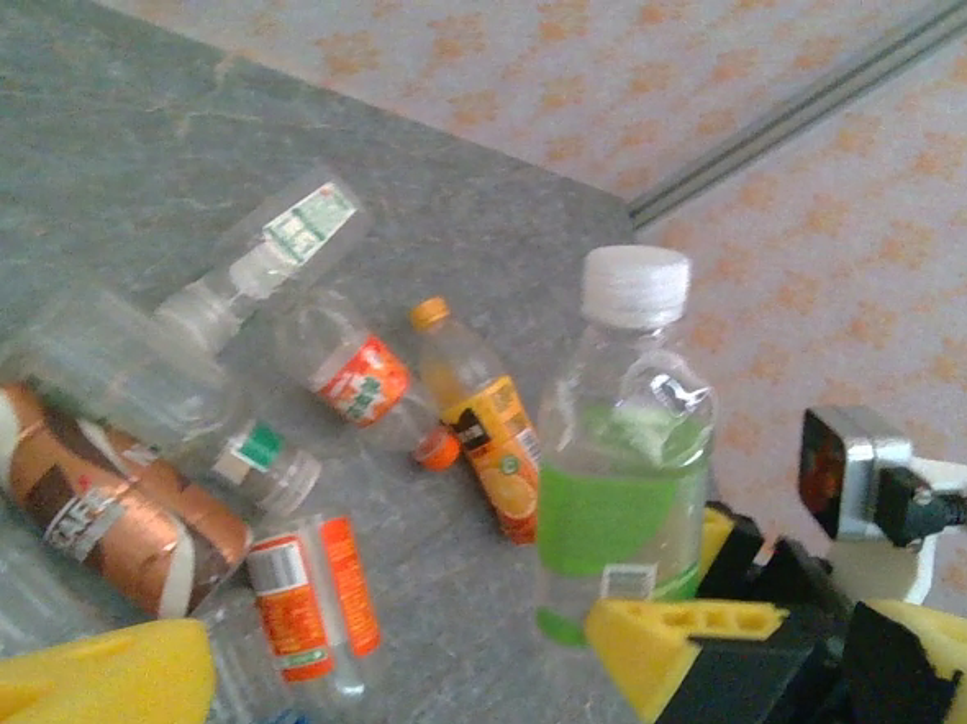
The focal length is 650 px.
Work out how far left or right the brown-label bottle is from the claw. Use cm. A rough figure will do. Centering the tool tip on the brown-label bottle calls for a sideways translation of 19cm to the left.
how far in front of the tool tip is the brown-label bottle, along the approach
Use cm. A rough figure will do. In the pointing direction, the distance still to close between the jaws and the brown-label bottle is 17cm.
